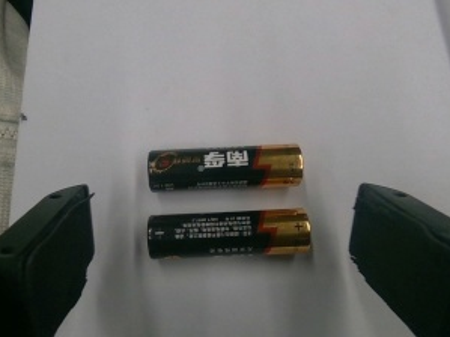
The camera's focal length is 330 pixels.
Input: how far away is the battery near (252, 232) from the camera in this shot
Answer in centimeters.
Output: The depth is 9.7 cm.
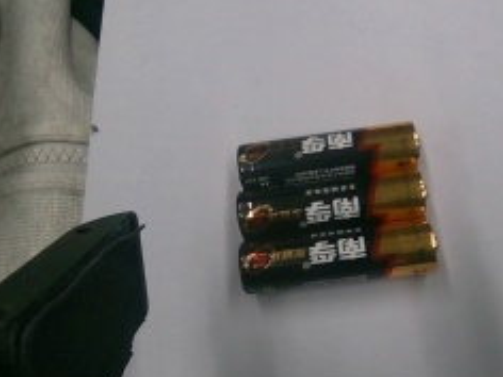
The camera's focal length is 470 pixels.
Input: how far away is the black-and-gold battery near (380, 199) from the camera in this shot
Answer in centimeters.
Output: The depth is 11.8 cm.
